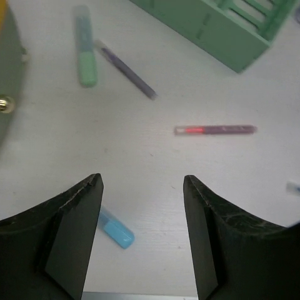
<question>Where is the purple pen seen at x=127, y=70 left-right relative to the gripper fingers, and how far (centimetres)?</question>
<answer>3.0 cm left</answer>
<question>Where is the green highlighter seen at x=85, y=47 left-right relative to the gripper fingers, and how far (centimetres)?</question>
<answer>8.9 cm left</answer>
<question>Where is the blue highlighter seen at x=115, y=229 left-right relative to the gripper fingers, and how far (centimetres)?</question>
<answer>4.3 cm left</answer>
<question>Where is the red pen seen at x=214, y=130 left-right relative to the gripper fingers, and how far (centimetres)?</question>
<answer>9.7 cm right</answer>
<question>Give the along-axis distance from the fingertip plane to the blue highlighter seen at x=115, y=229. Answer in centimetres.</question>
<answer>roughly 4.9 cm</answer>
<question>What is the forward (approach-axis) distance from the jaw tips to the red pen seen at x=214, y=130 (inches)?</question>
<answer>roughly 6.7 in</answer>
